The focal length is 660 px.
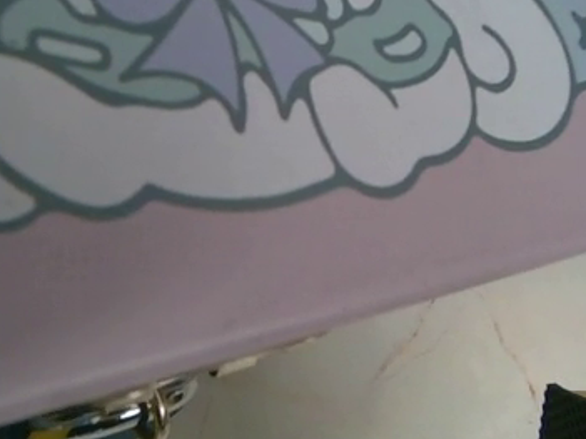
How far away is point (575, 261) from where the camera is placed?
0.597ft

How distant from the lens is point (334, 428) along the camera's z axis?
13.1cm

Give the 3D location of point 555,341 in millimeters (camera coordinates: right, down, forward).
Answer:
(65, 30, 170)

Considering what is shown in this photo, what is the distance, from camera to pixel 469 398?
0.495ft

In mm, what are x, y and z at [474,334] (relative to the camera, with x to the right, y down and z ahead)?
(42, 26, 156)

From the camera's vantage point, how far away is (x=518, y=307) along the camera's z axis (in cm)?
16.6

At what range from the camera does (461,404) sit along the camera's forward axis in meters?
0.15

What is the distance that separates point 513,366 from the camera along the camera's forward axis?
16.0 centimetres

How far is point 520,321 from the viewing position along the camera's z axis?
6.50 inches

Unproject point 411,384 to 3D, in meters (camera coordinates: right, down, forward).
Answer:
(0.025, 0.035, 0.143)

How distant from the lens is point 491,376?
0.16m

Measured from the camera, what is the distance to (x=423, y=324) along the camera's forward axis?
0.15m

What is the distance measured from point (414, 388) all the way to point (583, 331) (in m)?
0.06
